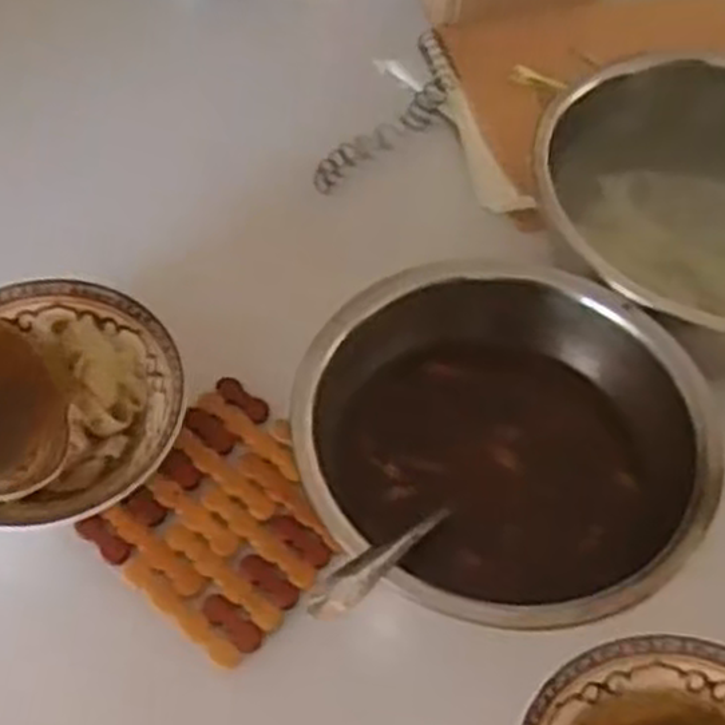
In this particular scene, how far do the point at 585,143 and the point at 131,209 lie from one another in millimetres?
452

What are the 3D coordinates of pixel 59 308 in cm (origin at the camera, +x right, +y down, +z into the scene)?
(-20.3, -3.6, 66.1)

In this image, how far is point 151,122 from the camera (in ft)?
3.27

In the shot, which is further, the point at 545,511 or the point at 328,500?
the point at 545,511

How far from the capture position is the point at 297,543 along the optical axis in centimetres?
61.8

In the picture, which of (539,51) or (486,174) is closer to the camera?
(486,174)

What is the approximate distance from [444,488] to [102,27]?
60.7 cm

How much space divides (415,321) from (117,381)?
0.20 meters

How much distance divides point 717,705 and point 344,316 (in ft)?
0.98

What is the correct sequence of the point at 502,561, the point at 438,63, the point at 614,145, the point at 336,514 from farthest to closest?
the point at 438,63
the point at 614,145
the point at 502,561
the point at 336,514

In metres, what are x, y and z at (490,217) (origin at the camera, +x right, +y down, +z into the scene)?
(0.097, -0.111, 0.795)

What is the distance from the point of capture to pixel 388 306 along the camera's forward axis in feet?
2.00

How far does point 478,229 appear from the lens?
0.79 m

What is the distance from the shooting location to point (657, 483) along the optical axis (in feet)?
2.03

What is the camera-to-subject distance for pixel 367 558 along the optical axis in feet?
1.69

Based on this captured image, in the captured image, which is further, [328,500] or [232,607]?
[232,607]

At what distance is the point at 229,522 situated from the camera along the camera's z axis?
62.4cm

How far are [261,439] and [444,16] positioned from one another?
452 mm

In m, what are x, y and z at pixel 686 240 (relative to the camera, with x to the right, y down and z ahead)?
(0.236, -0.089, 0.769)

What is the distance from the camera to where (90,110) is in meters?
0.98

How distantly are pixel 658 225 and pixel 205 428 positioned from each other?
371mm

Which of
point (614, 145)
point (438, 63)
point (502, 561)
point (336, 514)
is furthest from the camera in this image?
point (438, 63)

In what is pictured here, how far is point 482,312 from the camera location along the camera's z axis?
0.62m
